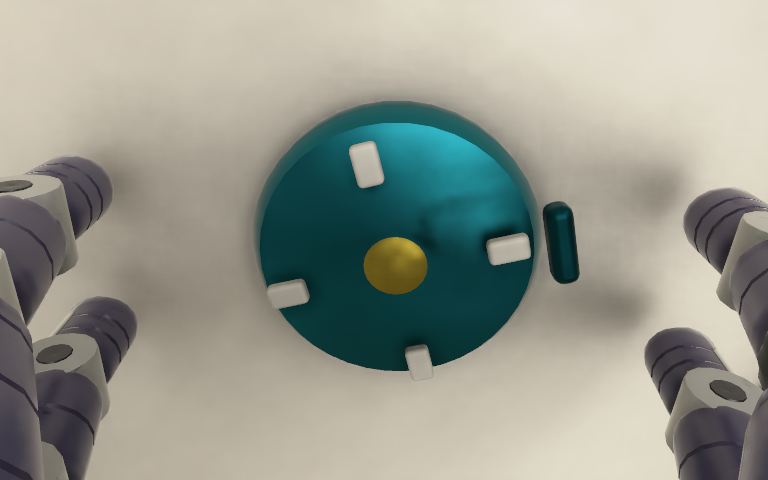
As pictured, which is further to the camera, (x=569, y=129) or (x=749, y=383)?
(x=569, y=129)

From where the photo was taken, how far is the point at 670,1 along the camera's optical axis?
192 millimetres

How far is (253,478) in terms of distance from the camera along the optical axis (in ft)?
0.98

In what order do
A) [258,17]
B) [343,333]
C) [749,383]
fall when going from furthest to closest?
1. [343,333]
2. [258,17]
3. [749,383]

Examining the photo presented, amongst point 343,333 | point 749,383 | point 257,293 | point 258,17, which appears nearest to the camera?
point 749,383

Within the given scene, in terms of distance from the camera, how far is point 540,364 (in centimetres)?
26.0

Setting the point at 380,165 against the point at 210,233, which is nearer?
the point at 380,165

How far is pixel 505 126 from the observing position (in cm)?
21.3

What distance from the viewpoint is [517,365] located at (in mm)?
260

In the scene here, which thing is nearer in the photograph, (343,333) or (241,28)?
(241,28)

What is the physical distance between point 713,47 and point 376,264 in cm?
15.4

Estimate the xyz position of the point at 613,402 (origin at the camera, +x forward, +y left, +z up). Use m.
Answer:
(0.268, -0.119, -0.084)

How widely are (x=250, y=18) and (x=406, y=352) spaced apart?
5.82 inches

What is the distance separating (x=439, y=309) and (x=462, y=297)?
1.1 cm

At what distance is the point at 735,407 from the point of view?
0.16m

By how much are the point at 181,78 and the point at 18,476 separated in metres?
0.17

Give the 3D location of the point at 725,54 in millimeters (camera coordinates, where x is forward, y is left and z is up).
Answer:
(199, -131, 71)

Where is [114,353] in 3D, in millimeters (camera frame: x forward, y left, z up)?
(192, 100, -42)

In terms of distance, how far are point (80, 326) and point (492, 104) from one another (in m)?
0.18

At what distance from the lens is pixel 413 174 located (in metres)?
0.20

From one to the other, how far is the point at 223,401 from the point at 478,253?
6.41 inches

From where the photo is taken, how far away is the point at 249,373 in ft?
0.88

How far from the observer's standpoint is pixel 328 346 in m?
0.23
